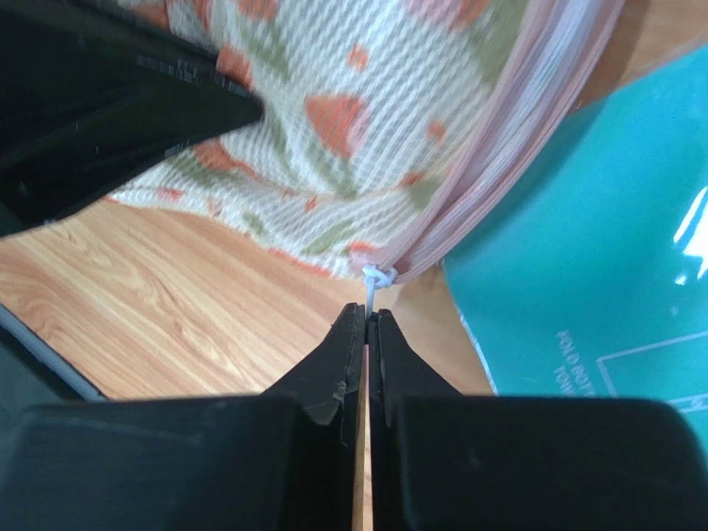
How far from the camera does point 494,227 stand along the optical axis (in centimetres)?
14.2

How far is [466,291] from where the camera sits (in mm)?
150

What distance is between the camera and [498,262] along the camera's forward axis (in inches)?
5.63

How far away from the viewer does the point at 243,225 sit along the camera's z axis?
0.569 ft

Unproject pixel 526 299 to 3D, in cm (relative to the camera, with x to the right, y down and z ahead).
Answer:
(5.2, 1.0, 14.1)

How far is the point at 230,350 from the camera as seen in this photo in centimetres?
21.4

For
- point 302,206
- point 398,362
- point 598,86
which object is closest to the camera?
point 398,362

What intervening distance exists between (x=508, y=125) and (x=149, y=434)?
111 mm

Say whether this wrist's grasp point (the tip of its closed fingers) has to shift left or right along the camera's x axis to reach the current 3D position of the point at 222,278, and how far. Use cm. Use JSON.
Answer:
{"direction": "left", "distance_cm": 6.1}

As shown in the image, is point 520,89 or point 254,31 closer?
point 520,89

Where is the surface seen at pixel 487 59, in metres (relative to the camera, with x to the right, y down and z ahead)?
(0.034, -0.052, 0.119)

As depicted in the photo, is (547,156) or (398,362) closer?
(398,362)

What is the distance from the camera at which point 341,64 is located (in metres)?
0.129

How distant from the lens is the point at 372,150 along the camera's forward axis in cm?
13.8

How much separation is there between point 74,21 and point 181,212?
4.06 inches

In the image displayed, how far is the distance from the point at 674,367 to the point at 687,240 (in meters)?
0.035

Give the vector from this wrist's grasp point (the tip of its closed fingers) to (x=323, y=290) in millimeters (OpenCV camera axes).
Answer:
(-16, -7, 31)

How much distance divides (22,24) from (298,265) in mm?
97

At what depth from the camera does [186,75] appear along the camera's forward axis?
0.136m

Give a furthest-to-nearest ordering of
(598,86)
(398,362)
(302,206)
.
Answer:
1. (302,206)
2. (598,86)
3. (398,362)

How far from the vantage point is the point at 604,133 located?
0.122 m

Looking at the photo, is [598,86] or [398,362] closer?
[398,362]

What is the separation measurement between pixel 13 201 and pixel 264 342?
4.01 inches

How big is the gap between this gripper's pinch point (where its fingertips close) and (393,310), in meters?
0.019

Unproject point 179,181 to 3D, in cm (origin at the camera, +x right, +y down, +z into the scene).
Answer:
(-6.3, -3.1, 17.4)

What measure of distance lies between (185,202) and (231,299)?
1.86 inches

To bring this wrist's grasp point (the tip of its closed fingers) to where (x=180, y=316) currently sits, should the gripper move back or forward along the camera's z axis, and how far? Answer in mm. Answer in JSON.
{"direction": "forward", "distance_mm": 77}
